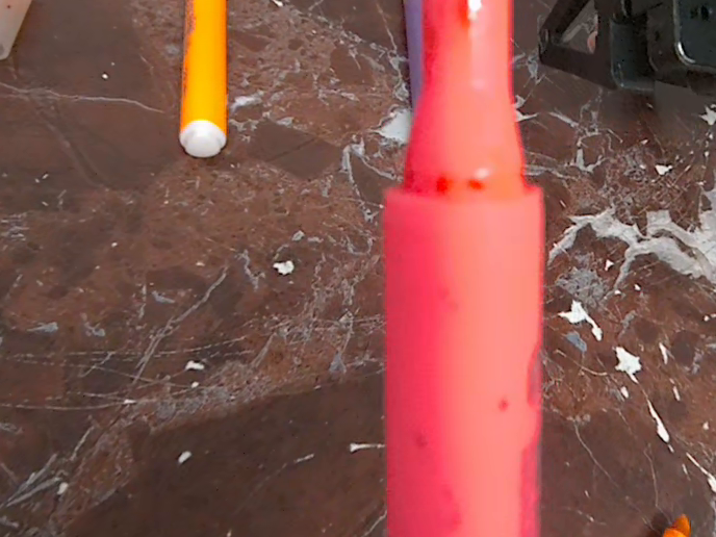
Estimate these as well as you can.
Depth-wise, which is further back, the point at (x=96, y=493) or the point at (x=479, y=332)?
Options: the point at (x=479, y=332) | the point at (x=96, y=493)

the point at (x=96, y=493)

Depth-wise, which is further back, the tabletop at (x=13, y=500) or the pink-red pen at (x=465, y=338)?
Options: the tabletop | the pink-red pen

the tabletop

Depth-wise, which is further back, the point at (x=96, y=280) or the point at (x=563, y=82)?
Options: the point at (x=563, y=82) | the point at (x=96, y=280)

the point at (x=563, y=82)

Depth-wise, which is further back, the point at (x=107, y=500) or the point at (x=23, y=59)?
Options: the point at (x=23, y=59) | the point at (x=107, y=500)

the point at (x=23, y=59)

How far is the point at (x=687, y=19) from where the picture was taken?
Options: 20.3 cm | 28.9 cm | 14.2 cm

20.3 cm

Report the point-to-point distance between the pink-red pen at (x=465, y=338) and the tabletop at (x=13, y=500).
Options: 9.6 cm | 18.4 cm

18.4 cm

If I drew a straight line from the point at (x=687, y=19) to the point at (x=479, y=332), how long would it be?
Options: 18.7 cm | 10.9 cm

18.7 cm

